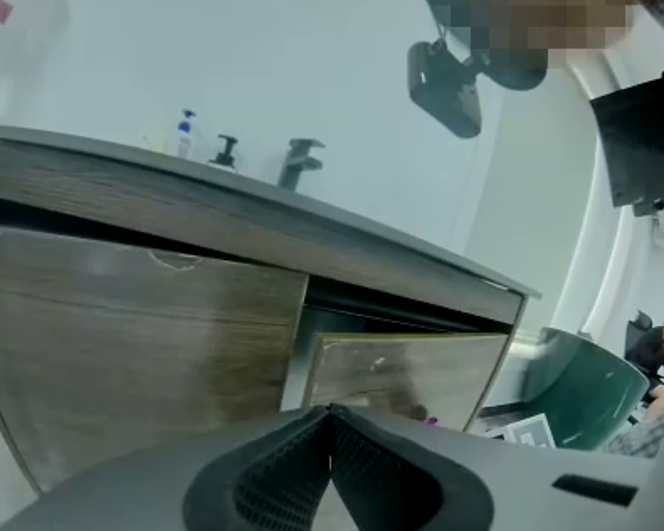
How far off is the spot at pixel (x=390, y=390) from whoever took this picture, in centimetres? It's roughly 27.4 centimetres from the lens.
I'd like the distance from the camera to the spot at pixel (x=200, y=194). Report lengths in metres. Somewhere near 0.191 metres.
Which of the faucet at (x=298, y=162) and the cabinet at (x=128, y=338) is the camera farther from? I'd go with the faucet.
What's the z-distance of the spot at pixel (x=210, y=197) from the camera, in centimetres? 19.5 centimetres.
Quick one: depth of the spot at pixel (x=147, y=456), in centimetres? Estimated at 5.7 centimetres.
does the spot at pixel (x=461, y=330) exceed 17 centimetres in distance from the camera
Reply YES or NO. YES
